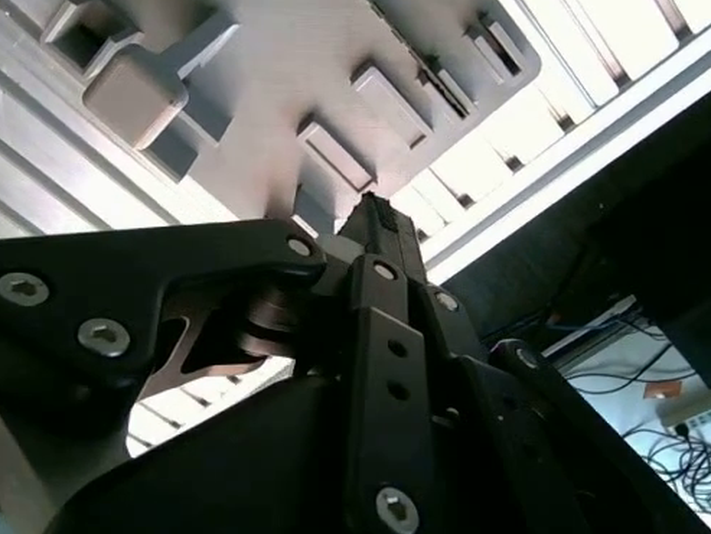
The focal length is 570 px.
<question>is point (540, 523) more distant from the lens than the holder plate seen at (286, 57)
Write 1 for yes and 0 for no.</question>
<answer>0</answer>
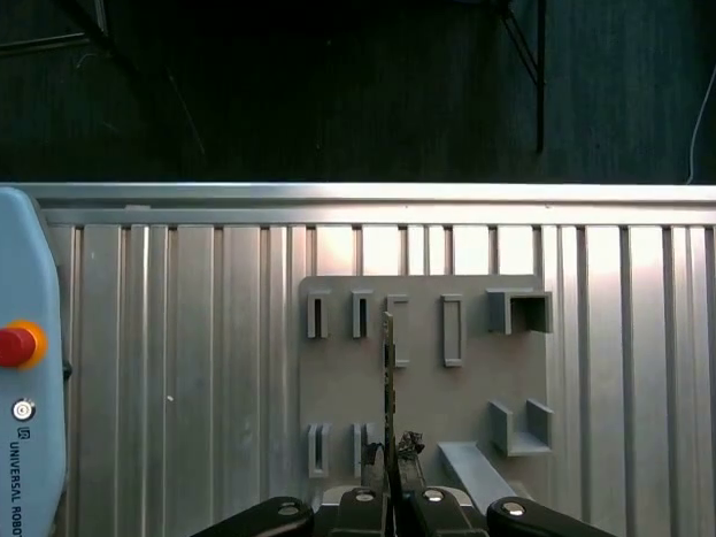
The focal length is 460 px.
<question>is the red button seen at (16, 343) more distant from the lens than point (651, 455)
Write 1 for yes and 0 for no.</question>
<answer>0</answer>
